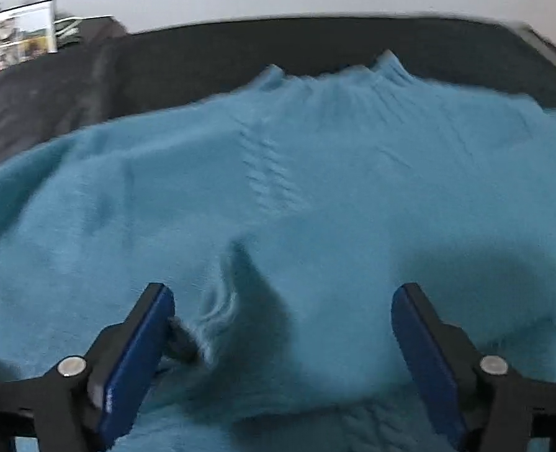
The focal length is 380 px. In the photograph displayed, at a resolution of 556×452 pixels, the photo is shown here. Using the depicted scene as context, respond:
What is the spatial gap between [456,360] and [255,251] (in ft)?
0.343

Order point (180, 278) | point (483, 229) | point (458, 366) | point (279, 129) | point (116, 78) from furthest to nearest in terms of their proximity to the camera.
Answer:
point (116, 78) → point (279, 129) → point (483, 229) → point (180, 278) → point (458, 366)

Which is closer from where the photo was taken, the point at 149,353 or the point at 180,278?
the point at 149,353

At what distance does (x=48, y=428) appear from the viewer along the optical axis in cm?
5.5

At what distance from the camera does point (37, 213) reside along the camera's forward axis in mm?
175

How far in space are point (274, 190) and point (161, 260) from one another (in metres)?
0.065

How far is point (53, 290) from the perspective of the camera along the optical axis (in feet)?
0.484

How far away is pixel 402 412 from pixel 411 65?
0.970 feet

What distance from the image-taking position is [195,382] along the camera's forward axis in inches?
5.34

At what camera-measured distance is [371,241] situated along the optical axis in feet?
0.570

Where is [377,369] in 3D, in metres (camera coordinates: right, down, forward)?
(0.040, 0.059, 0.145)

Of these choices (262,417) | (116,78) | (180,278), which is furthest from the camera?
(116,78)

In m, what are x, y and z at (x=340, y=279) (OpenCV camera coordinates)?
(0.027, 0.023, 0.161)

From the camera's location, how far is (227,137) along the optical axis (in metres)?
0.216

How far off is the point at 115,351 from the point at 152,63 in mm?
280

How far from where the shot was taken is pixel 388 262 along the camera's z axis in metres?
0.168

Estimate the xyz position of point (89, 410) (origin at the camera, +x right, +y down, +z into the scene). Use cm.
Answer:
(-3.9, 3.9, 6.5)

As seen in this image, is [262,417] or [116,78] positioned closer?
[262,417]

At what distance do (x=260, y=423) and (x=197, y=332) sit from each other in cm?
4.4

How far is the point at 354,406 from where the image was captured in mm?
139

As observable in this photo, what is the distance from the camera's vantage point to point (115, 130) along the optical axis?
8.29 inches

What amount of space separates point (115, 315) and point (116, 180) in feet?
0.256
